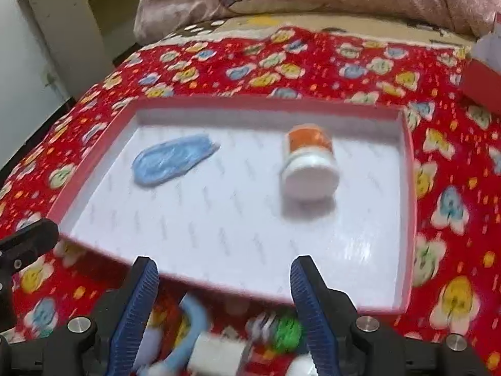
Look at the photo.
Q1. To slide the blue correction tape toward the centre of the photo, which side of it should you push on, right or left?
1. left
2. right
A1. 1

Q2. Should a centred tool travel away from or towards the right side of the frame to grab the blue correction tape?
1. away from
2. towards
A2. 1

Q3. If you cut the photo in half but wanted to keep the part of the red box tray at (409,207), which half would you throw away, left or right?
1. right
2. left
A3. 2

